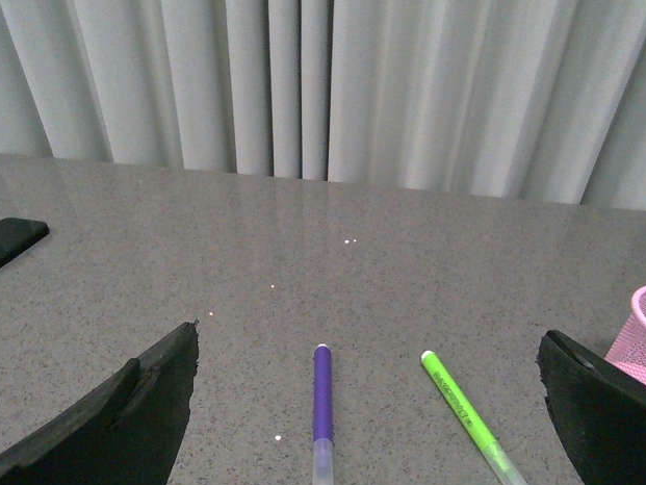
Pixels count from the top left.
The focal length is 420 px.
> Could you estimate how far point (408,285) is from the camera? No need to be exact.
483 mm
> how far away is the tabletop @ (203,262) from the camera in this shot
No need to be exact.
518 mm
> I want to know how far the purple pen @ (323,407) is from the camera. No need to be exact.
331 mm
> Check which of the green pen @ (462,413) and point (111,267) is farther from the camera.
point (111,267)
> Range to the cup @ (641,334)? No need to be exact.
318 mm
> From where this photo was taken, how far away is point (364,426)? No need to be exact.
325 mm
> Check which of point (425,94) and point (401,447) is farther from the camera.
point (425,94)
